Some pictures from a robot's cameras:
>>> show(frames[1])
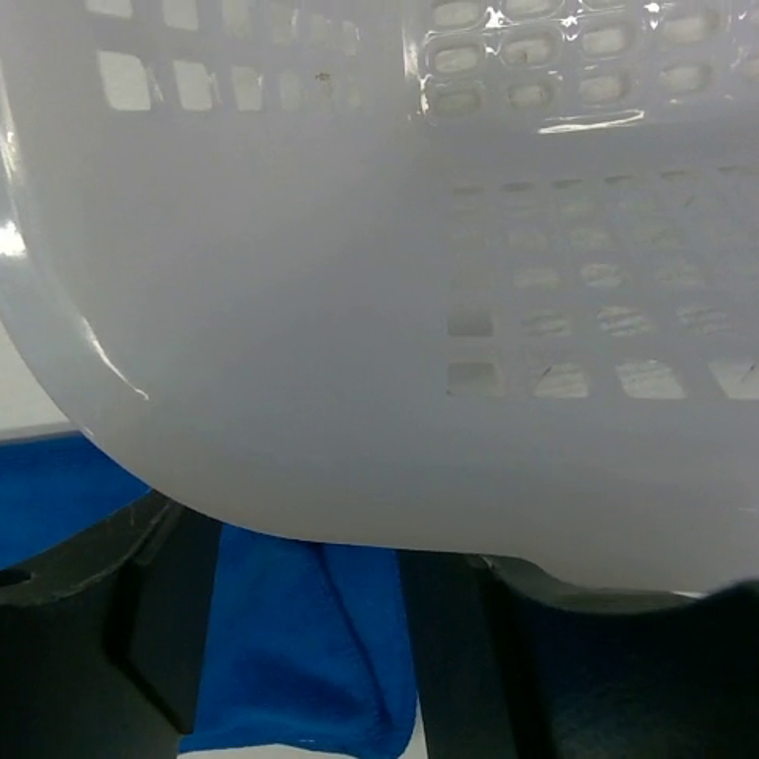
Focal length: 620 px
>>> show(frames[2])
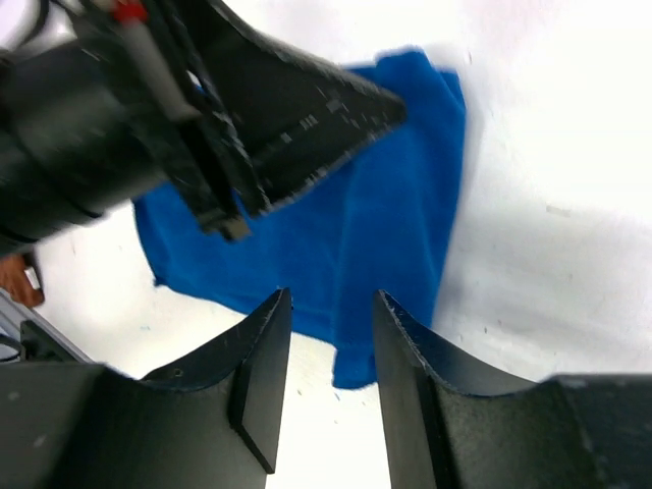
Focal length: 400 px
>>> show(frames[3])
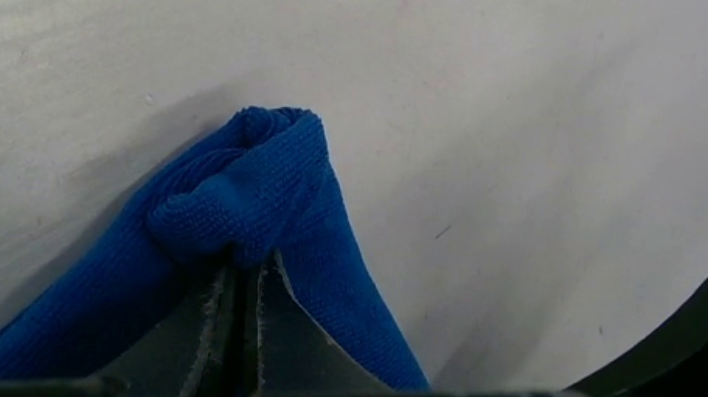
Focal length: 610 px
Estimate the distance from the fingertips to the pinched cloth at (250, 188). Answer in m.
0.022 m
